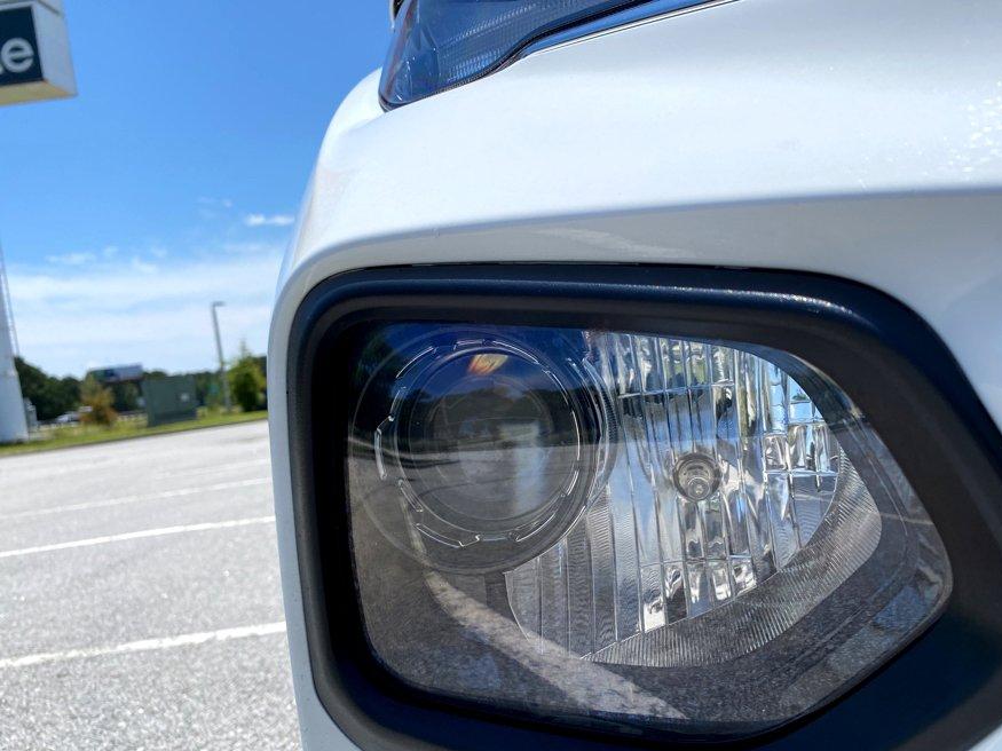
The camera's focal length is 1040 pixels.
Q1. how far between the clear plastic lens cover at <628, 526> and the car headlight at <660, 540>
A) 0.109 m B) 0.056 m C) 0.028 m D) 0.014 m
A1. D

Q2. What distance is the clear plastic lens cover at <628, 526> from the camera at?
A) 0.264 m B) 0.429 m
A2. B

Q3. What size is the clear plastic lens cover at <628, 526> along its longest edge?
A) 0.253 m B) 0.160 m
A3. A

